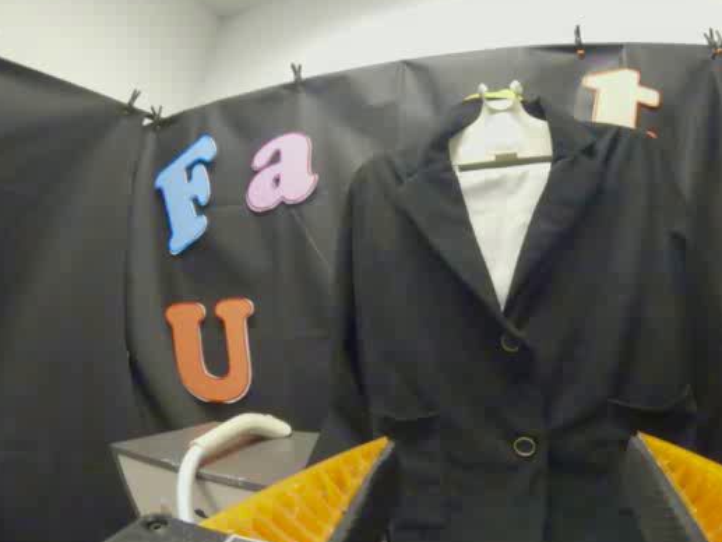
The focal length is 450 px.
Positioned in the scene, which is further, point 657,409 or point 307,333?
point 307,333

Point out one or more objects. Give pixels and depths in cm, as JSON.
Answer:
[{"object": "grey desk", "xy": [172, 449], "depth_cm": 65.3}]

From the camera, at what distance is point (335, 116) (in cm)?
109.4

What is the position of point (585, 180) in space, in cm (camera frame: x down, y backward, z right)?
(-11.5, -43.4, 23.7)

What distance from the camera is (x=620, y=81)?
887mm

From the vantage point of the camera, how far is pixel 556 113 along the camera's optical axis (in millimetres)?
502

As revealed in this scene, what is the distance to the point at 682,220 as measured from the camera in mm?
398

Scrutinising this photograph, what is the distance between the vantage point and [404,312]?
0.477 m

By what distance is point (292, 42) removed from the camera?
1.554 m

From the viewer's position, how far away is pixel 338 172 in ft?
3.469

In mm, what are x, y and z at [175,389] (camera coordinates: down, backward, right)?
(361, -1150, -553)

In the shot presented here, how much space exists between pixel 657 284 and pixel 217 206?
107.7cm

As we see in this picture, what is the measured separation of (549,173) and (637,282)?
0.174 meters

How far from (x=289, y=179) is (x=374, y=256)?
2.165 feet

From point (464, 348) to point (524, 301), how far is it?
0.268 ft

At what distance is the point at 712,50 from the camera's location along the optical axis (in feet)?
2.561

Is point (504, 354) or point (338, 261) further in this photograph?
point (338, 261)

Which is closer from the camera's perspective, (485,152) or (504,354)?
(504,354)
